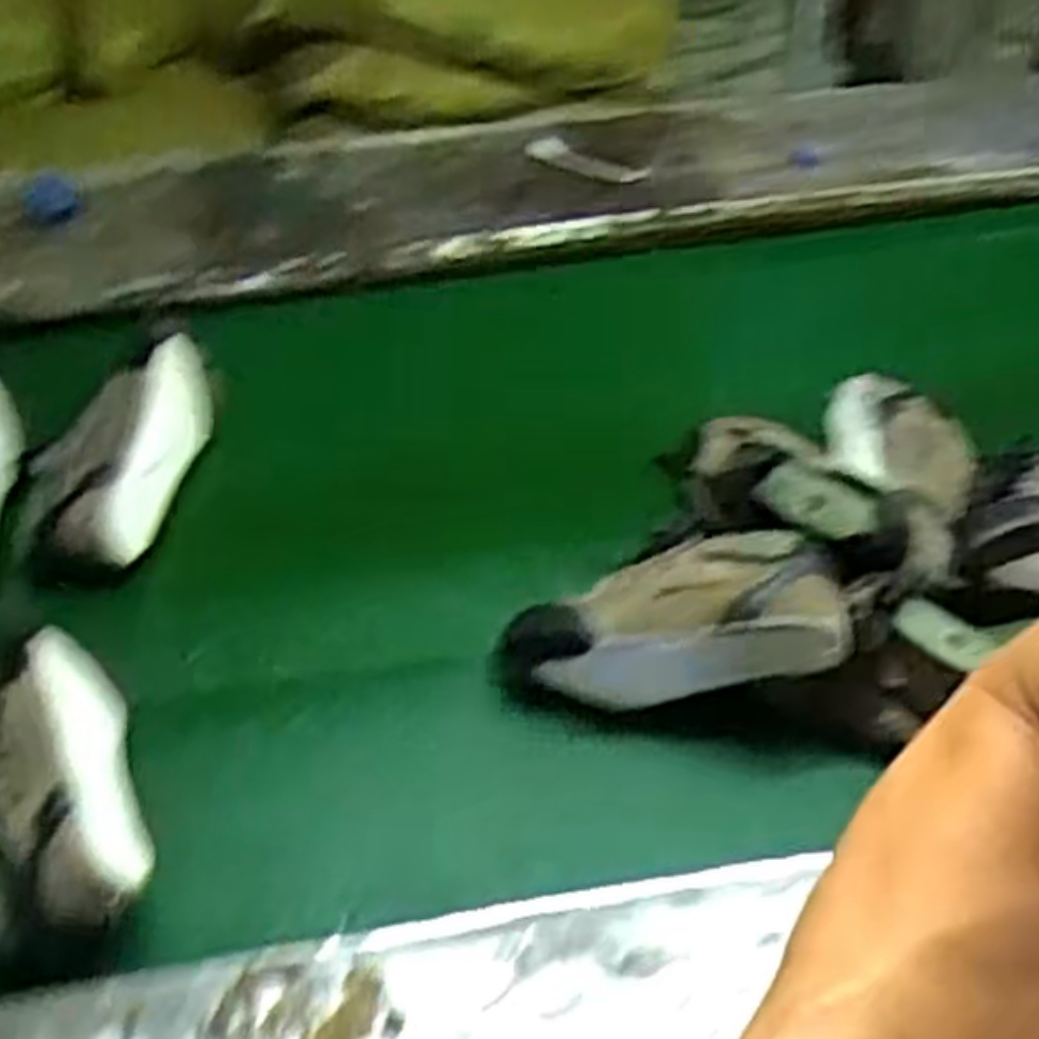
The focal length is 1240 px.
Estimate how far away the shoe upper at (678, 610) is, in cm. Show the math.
Edges: (507, 660), (844, 589)
Actual size ≈ 27.2 cm
Apparent size = sqrt((844 - 507)^2 + (660 - 589)^2) = 344 px
Distance = focal length * actual size / apparent size = 1240 * 27.2 / 344 = 98.0 cm
